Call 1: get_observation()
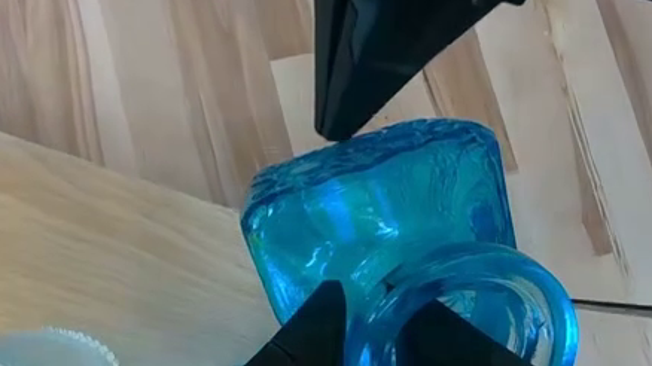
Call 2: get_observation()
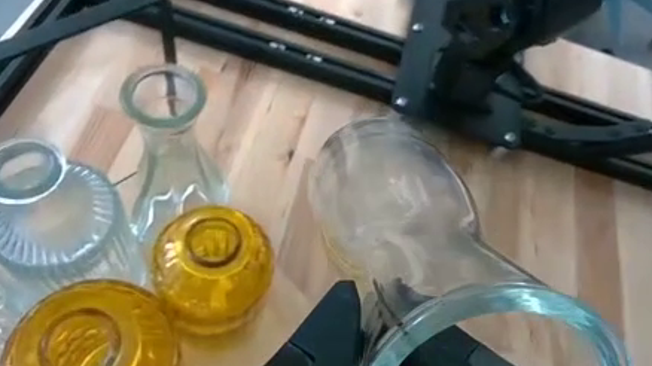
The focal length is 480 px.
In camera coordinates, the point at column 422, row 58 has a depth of 477 millimeters.
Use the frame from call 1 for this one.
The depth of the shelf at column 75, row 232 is 223 millimeters.
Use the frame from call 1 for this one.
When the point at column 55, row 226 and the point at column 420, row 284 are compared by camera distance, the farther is the point at column 55, row 226.
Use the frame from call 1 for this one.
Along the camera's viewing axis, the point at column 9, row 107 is 276 millimeters out.
